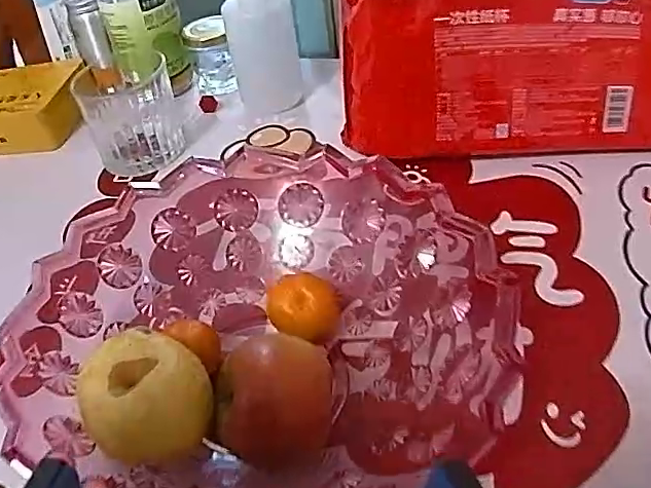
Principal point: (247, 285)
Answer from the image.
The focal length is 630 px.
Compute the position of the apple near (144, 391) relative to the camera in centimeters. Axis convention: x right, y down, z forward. -5.1, 4.2, 29.1
